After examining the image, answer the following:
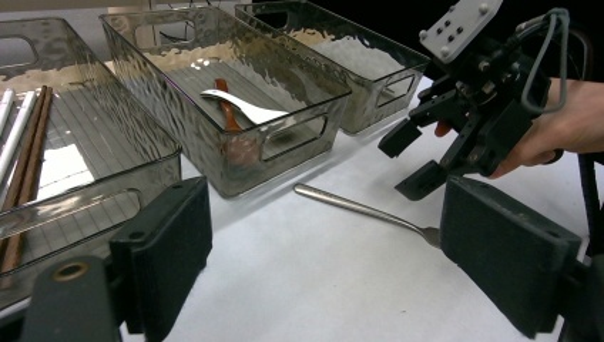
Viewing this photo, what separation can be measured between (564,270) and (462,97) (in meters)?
0.23

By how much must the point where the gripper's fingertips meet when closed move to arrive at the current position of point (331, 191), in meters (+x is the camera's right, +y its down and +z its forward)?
(0.020, 0.013, 0.203)

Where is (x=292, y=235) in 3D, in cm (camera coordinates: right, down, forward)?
(-0.8, 5.6, 26.8)

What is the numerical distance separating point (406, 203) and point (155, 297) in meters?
0.29

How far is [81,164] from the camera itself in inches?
11.02

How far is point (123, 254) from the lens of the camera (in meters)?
0.07

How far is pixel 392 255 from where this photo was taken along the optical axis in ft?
0.89

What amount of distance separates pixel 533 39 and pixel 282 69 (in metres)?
0.25

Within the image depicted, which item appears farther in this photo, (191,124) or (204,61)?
(204,61)

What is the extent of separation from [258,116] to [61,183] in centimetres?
19.8

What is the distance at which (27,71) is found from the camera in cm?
33.4

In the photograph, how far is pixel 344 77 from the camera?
14.20 inches

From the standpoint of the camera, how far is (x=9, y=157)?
0.866 ft

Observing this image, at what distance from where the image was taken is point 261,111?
1.207 ft

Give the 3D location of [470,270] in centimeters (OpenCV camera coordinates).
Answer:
(4.4, 2.6, 8.0)

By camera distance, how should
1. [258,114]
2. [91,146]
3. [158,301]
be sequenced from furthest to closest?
1. [258,114]
2. [91,146]
3. [158,301]

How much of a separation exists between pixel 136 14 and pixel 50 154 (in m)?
0.20

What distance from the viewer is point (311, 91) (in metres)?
0.36

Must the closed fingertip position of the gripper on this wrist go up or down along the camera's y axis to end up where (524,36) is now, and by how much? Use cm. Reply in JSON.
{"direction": "up", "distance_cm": 9.7}

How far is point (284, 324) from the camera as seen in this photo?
214mm

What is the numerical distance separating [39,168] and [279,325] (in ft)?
0.81

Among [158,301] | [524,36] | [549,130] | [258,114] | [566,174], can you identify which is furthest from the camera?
[566,174]

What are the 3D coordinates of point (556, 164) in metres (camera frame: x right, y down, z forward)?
(0.362, -0.010, 0.436)

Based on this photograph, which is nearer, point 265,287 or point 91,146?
point 265,287

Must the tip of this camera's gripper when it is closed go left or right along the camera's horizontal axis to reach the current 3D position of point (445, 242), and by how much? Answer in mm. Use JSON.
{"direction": "right", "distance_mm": 32}

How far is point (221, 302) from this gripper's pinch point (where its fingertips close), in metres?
0.15

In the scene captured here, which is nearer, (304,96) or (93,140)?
(93,140)
